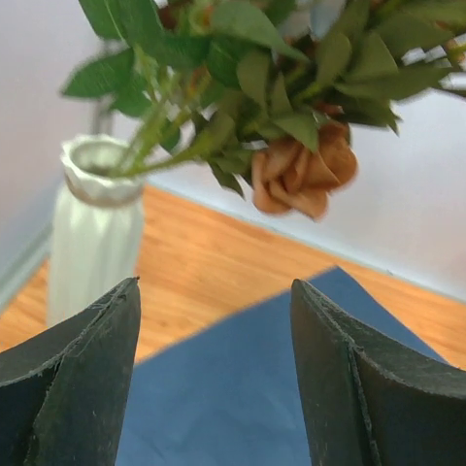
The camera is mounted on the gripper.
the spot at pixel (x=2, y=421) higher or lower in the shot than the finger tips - lower
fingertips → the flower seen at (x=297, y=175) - 0.070 m
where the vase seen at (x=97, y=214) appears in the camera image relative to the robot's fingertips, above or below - above
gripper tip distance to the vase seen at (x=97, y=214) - 0.206 m
